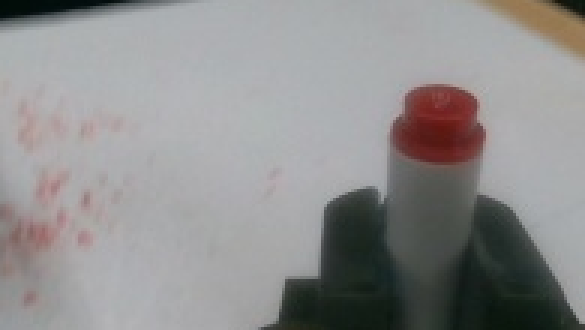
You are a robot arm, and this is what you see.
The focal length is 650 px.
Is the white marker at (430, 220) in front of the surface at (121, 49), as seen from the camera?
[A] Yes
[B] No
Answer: [A]
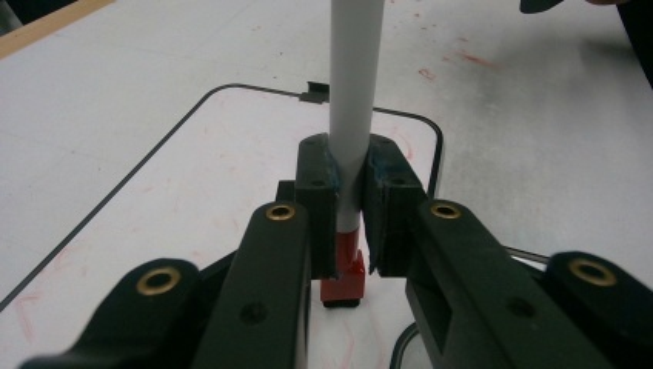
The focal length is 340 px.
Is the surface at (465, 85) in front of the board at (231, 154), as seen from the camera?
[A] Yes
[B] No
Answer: [B]
